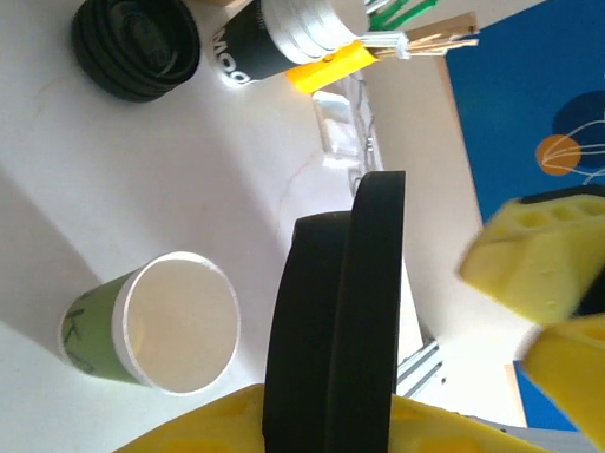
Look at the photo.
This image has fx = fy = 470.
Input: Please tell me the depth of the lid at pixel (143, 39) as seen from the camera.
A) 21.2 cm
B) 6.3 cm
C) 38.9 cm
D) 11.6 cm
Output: C) 38.9 cm
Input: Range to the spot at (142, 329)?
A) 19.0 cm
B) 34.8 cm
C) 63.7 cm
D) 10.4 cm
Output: B) 34.8 cm
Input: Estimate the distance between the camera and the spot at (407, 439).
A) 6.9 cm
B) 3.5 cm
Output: A) 6.9 cm
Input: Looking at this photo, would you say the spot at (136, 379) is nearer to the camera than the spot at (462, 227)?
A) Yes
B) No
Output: A) Yes
